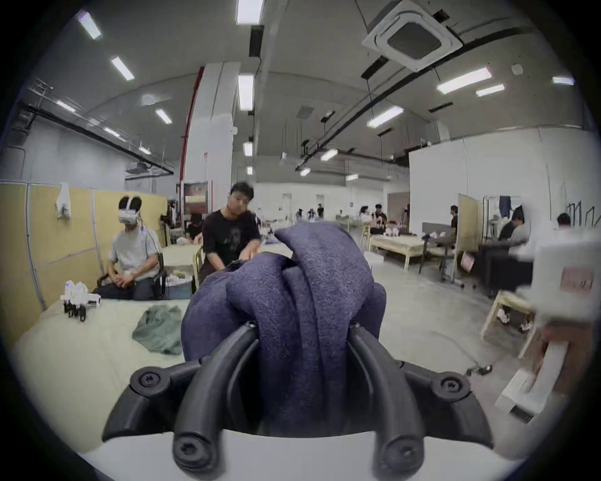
Query: From the viewpoint of this shot, is the spot at x=206, y=136 under 7 m away?
Result: yes
Query: Please determine how far apart the spot at x=150, y=198 and the spot at x=354, y=102 are. Tell me briefly.
Result: I'd say 6.71 m.
Query: How far is the spot at x=448, y=162 from me, looking through this camera? Tell me briefly.
Result: Maybe 3.32 m.
